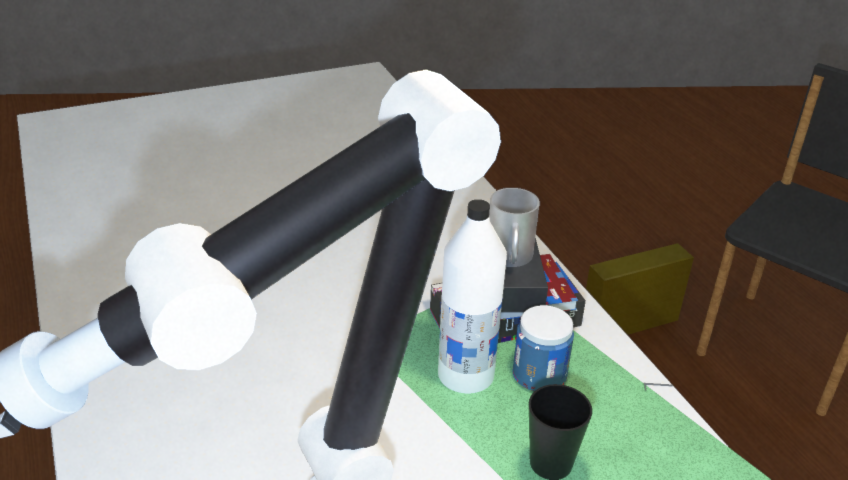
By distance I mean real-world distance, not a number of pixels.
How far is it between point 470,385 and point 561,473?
0.655 ft

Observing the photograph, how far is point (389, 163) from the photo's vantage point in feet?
2.685

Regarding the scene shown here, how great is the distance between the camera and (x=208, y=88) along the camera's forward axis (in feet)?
7.071

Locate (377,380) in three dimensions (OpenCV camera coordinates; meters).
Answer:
(-0.052, 0.158, 0.990)

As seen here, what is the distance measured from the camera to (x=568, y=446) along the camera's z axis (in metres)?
1.152

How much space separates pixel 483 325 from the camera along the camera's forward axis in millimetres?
1257

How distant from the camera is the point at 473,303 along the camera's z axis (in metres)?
1.230

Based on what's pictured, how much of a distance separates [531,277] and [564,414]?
0.784 feet

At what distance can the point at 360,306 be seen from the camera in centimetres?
96.5

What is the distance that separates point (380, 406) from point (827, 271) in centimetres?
177.3

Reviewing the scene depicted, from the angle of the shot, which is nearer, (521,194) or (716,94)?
(521,194)

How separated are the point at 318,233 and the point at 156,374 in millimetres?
678

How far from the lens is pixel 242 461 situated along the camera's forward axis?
121.4cm

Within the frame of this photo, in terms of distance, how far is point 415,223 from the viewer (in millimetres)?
895

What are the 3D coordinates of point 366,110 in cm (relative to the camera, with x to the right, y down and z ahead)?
(-13.6, -30.7, 208.3)

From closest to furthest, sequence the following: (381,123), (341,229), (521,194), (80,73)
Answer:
(341,229) → (381,123) → (521,194) → (80,73)

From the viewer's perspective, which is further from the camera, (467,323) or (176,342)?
(467,323)
